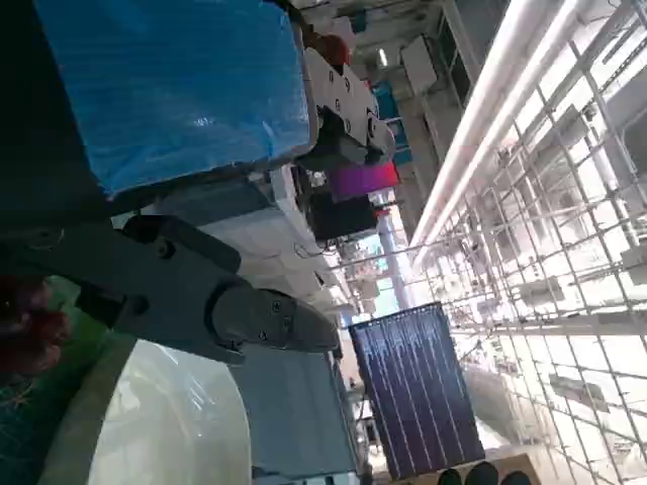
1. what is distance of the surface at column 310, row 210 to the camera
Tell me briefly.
7.5 ft.
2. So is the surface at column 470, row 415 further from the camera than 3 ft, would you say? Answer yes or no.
Yes.
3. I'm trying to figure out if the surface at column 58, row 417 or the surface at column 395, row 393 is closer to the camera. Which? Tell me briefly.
The surface at column 58, row 417 is closer.
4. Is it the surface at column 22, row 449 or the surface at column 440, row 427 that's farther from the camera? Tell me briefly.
The surface at column 440, row 427.
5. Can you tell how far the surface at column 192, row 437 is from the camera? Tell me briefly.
I'd estimate 1.4 ft.
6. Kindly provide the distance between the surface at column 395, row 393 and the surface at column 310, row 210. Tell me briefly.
Estimated: 3.8 ft.
